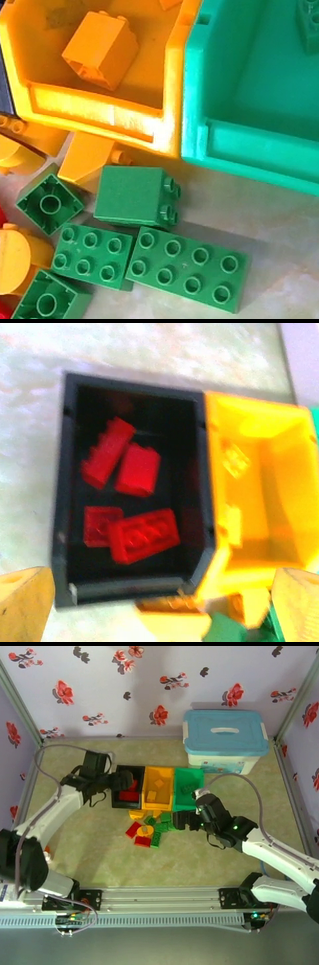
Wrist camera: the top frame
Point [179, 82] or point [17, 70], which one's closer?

Point [179, 82].

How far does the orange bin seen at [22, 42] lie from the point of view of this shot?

About 25.3cm from the camera.

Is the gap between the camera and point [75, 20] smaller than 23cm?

No

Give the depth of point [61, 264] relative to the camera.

Around 24.4cm.

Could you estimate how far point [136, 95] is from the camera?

Somewhere near 28.7cm.

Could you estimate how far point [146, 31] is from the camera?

30.4cm or so.

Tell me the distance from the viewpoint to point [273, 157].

Close to 20.6cm.

